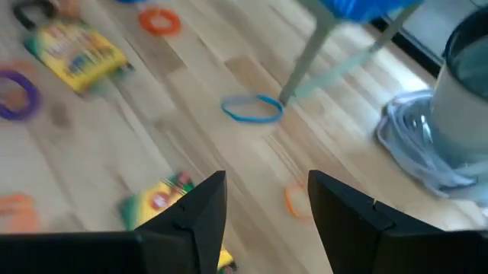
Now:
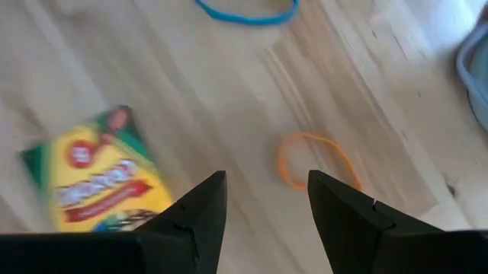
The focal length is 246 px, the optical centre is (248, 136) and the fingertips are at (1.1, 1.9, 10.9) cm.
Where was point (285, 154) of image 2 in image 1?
[290, 196]
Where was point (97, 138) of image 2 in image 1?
[170, 191]
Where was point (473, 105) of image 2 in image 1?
[396, 159]
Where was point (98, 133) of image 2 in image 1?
[171, 187]
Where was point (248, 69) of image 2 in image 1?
[258, 146]
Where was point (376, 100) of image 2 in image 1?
[338, 159]
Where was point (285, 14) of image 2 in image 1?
[276, 116]
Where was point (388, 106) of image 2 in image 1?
[346, 163]
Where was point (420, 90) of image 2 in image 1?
[362, 152]
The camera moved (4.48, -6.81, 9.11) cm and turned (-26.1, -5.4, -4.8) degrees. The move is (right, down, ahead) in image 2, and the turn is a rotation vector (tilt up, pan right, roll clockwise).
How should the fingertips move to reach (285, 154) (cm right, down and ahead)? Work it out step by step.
Same point in image 1: (290, 196)
Lens distortion: small
Without the rotation = (290, 196) rotated by (26.1, 5.4, 4.8) degrees = (314, 86)
Parallax in y = 86 - 154 = -68 px
Pixels from centre = 86 - 136 = -50 px
Depth = (focal length × move down - pixels from centre × move ahead) / parallax = (246 × (-6.81) - (-50) × 9.11) / (-68) = (-1675.26 - (-455.5)) / (-68) = -1219.76 / (-68) = 17.9 cm
Right of the camera = (x - centre x) × depth / focal length = (285 - 248) × 17.9 / 246 = 2.7 cm
Down from the camera = (y - centre y) × depth / focal length = (154 - 136) × 17.9 / 246 = 1.3 cm
From the fingertips = (right, down, depth) - fingertips = (2.7, 1.3, 17.9) - (1.1, 1.9, 10.9) = (1.6, -0.6, 7.0) cm
Between the fingers? no
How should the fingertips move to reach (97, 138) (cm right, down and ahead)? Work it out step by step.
Same point in image 1: (170, 191)
Lens distortion: small
Without the rotation = (170, 191) rotated by (26.1, 5.4, 4.8) degrees = (195, 71)
Parallax in x = 195 - 97 = 98 px
Pixels from centre = 195 - 248 = -53 px
Depth = (focal length × move right - pixels from centre × move ahead) / parallax = (246 × 4.48 - (-53) × 9.11) / 98 = (1102.08 - (-482.83)) / 98 = 1584.91 / 98 = 16.2 cm
Right of the camera = (x - centre x) × depth / focal length = (97 - 248) × 16.2 / 246 = -9.9 cm
Down from the camera = (y - centre y) × depth / focal length = (138 - 136) × 16.2 / 246 = 0.1 cm
From the fingertips = (right, down, depth) - fingertips = (-9.9, 0.1, 16.2) - (1.1, 1.9, 10.9) = (-11.0, -1.8, 5.3) cm
Between the fingers? no
